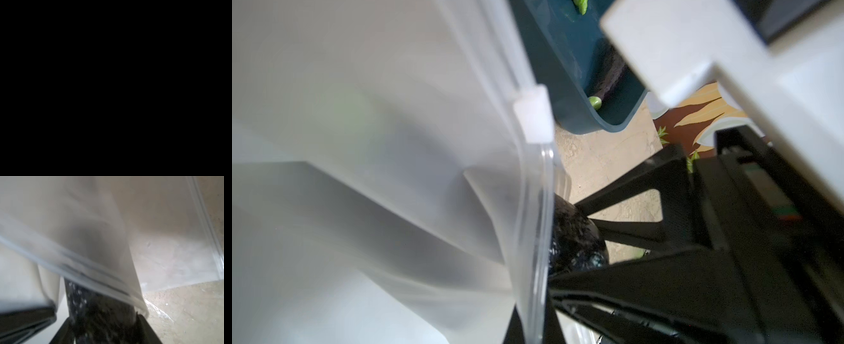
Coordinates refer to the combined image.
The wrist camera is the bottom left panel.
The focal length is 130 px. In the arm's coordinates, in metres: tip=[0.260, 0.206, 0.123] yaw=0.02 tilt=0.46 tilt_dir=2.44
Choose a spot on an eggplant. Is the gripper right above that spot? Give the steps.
Eggplant: pixel (99, 339)
Where the gripper would land: (104, 323)
Gap right in the image ~ 0.005 m (as if seen from straight overhead; perspective puts the point's pixel left of the landing spot)
Gap up in the image ~ 0.007 m (as if seen from straight overhead; perspective puts the point's pixel below the landing spot)
Image right, in the arm's axes = (cos(yaw), sin(yaw)) = (cos(0.02), sin(0.02)) = (1.000, 0.020)
Image up, in the arm's axes = (-sin(yaw), cos(yaw)) = (-0.020, 1.000)
Move = gap right * image right + gap up * image up = 0.005 * (1.000, 0.020) + 0.007 * (-0.020, 1.000) = (0.005, 0.007) m
Goal = tip + move = (0.260, 0.206) + (0.005, 0.007) = (0.265, 0.213) m
Distance to move = sqrt(0.005**2 + 0.007**2) = 0.009 m
Lined up (within 0.02 m)? 0.009 < 0.02, so yes
